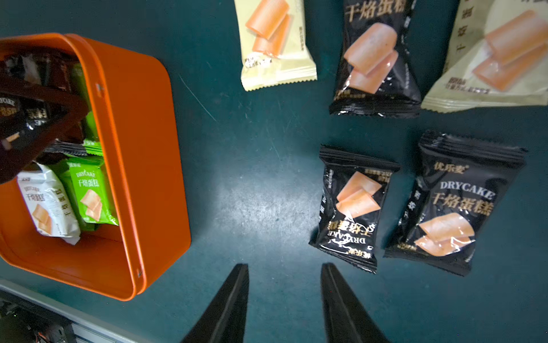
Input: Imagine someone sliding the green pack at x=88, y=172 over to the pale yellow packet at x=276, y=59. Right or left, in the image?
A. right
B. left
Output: A
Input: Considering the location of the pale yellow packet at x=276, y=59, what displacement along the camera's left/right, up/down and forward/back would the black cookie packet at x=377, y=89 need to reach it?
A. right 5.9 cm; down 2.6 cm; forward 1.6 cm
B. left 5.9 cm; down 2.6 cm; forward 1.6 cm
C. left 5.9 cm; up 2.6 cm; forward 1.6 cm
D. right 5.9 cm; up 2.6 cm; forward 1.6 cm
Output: C
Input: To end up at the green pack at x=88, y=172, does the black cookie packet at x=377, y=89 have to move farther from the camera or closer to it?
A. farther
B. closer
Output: A
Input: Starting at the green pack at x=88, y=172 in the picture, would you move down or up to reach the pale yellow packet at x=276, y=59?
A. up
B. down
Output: A
